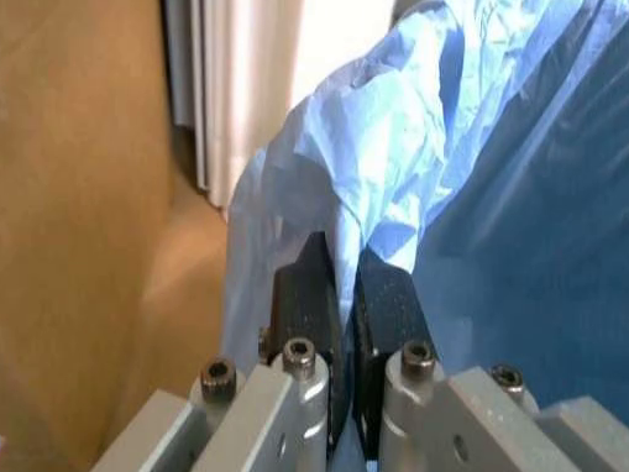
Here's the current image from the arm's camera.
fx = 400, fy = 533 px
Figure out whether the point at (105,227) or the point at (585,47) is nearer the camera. point at (585,47)
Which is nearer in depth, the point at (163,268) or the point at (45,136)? point at (45,136)
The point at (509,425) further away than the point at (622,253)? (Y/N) N.
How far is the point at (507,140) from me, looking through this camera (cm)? 18.0
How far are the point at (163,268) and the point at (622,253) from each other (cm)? 47.0
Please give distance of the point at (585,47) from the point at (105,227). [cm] 36.0
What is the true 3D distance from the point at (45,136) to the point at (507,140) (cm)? 27.8
